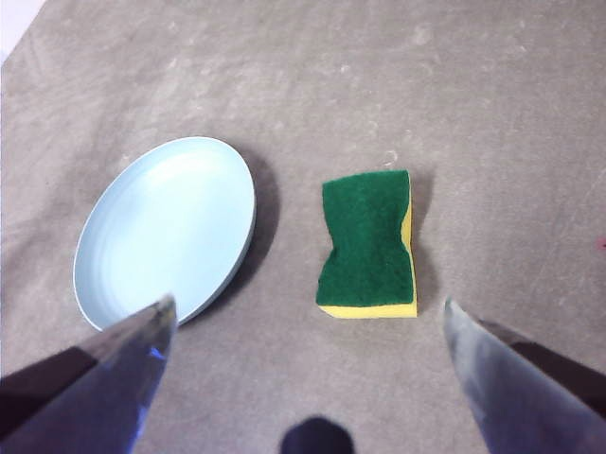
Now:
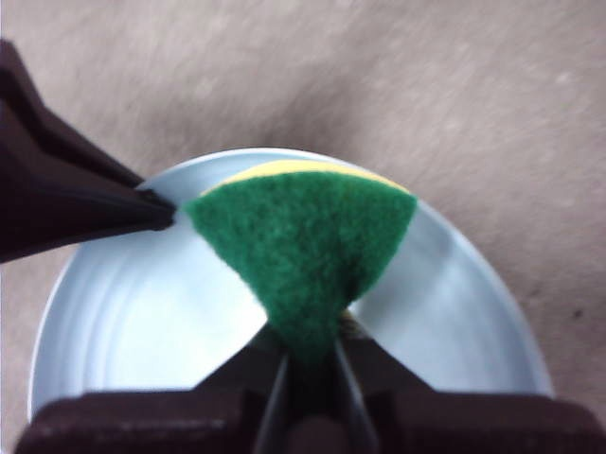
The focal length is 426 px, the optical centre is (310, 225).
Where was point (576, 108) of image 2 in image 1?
[352, 85]
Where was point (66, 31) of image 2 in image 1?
[37, 159]
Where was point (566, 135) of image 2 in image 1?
[347, 105]
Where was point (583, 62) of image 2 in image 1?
[354, 54]
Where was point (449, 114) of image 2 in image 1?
[275, 120]
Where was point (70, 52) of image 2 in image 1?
[40, 171]
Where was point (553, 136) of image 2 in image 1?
[339, 109]
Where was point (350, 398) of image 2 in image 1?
on the gripper
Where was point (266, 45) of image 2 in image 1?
[159, 120]
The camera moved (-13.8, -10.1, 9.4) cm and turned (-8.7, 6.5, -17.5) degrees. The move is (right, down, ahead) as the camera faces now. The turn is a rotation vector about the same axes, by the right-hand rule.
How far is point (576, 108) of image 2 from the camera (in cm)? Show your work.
Match in image 1: (352, 85)
Lens distortion: small
Without the rotation = (352, 85) rotated by (8.7, -6.5, 17.5) degrees = (358, 25)
Parallax in x = 358 - 576 = -218 px
Pixels from centre = 358 - 310 = 48 px
Depth = (focal length * move right - pixels from centre * move ahead) / parallax = (426 * (-13.8) - 48 * 9.4) / (-218) = (-5878.8 - 451.2) / (-218) = -6330 / (-218) = 29.0 cm
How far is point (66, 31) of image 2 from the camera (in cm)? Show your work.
Match in image 1: (37, 159)
Lens distortion: small
Without the rotation = (37, 159) rotated by (8.7, -6.5, 17.5) degrees = (-5, -17)
Parallax in x = -5 - 66 = -71 px
Pixels from centre = -5 - 310 = -315 px
Depth = (focal length * move right - pixels from centre * move ahead) / parallax = (426 * (-13.8) - (-315) * 9.4) / (-71) = (-5878.8 - (-2961)) / (-71) = -2917.8 / (-71) = 41.1 cm
